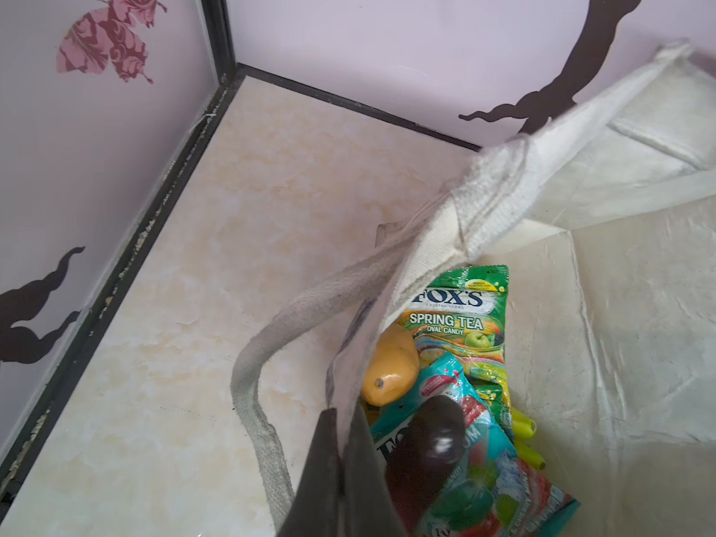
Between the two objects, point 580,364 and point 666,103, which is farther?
point 580,364

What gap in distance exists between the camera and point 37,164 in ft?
0.916

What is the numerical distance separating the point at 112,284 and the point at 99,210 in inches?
3.96

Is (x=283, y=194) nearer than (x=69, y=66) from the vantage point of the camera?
No

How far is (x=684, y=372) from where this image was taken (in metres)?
0.238

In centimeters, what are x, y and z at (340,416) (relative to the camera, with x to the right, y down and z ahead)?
(-0.5, 3.8, 8.5)

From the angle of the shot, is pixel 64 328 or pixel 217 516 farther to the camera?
pixel 64 328

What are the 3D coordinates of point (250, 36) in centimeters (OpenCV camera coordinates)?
(-19.5, -39.0, 51.4)

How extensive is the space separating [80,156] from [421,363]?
0.436 m

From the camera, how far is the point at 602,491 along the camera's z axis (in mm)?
262

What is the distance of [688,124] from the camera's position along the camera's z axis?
0.128m

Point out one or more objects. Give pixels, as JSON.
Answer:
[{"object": "cream strap handles", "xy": [245, 380]}]

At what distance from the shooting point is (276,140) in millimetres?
500

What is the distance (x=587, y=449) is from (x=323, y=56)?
24.37 inches

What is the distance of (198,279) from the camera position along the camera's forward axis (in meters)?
0.393

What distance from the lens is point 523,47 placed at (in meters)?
0.476

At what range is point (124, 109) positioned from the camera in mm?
366

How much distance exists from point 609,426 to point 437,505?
0.158m
